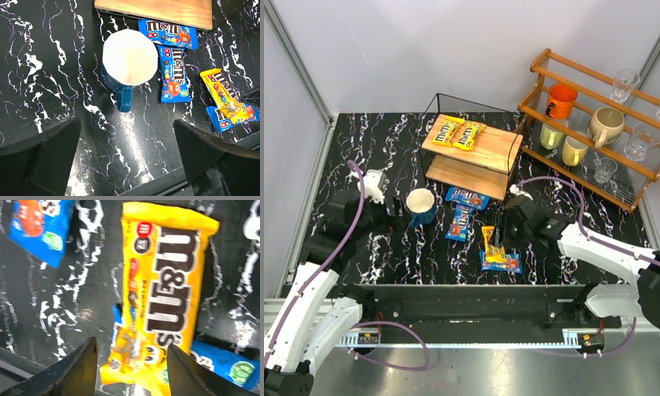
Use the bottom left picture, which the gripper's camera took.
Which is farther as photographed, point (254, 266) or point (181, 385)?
point (254, 266)

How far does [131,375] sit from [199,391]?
4.27 inches

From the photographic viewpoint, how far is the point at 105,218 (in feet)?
0.661

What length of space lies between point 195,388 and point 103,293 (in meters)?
0.152

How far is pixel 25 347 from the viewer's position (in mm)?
294

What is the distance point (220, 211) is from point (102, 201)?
3.48 inches

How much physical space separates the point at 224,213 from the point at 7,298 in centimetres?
23.8

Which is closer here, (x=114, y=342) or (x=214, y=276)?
(x=214, y=276)

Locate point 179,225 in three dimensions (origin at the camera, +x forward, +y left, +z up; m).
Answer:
(0.165, -0.032, 0.047)

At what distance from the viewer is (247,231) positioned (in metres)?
0.160

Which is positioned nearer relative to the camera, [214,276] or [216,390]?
[216,390]

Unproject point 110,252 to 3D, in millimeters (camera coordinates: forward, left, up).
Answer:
(208, 16, 37)

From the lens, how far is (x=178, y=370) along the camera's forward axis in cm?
11.0

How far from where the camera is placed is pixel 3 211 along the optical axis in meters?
0.247

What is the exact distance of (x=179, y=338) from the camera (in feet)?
0.552

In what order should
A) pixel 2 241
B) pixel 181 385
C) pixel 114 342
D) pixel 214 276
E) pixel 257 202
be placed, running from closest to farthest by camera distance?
pixel 181 385 < pixel 257 202 < pixel 214 276 < pixel 114 342 < pixel 2 241

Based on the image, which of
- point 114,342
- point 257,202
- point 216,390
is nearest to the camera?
point 216,390

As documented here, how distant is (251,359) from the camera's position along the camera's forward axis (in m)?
0.180

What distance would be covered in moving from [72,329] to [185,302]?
0.132 meters

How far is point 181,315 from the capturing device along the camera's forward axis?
0.545ft

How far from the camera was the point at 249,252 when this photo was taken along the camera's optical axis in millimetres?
163

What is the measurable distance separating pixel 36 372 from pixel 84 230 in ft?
0.625

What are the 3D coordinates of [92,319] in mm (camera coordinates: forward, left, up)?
(237, 36, -20)
